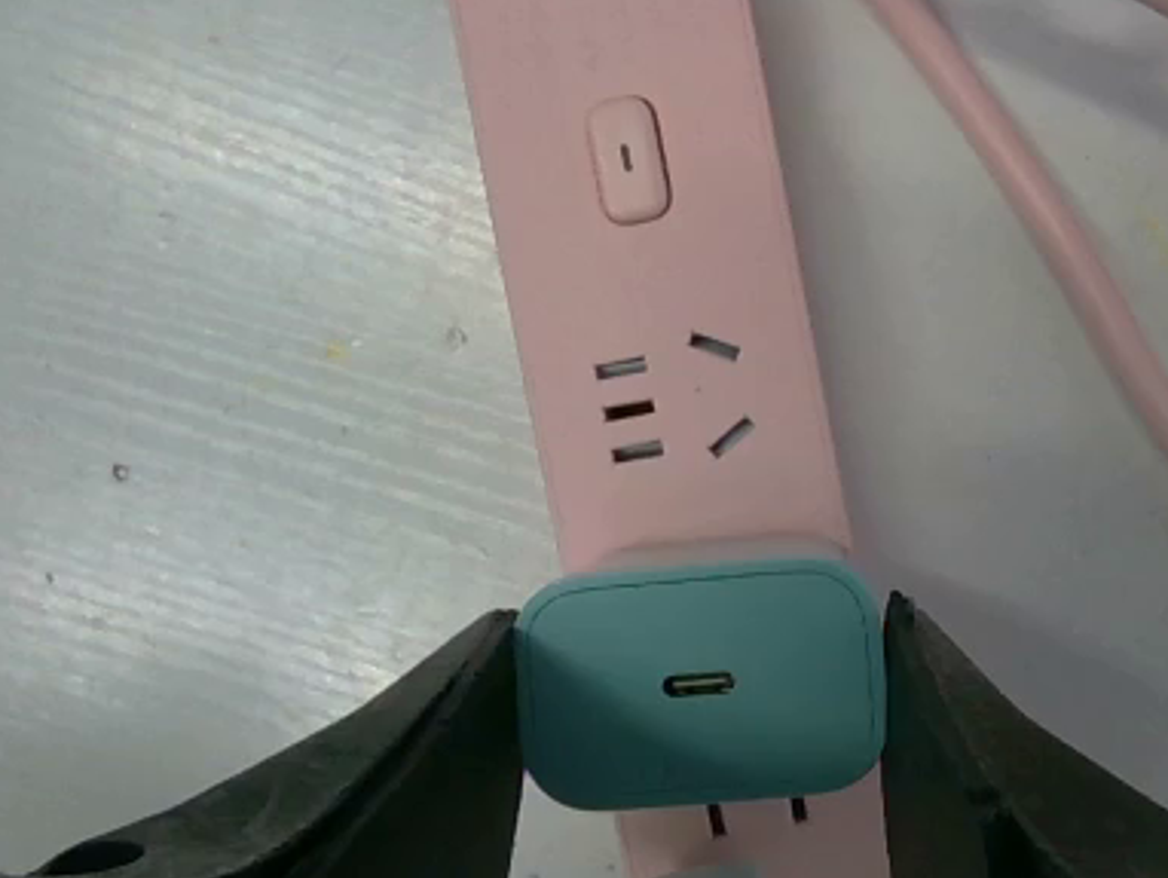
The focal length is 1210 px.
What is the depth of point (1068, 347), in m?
0.199
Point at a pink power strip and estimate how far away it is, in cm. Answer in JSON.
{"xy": [606, 10], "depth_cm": 16.7}
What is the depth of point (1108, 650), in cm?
20.5
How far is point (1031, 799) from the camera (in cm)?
8.7
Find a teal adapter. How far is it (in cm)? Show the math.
Location: (689, 683)
Endpoints: (691, 567), (709, 802)
Span in the image = sqrt((709 - 691)^2 + (802 - 567)^2) = 236 px
Real span: about 2.8 cm
Distance from the camera = focal length * real span / span in the image = 1210 * 2.8 / 236 = 14.4 cm
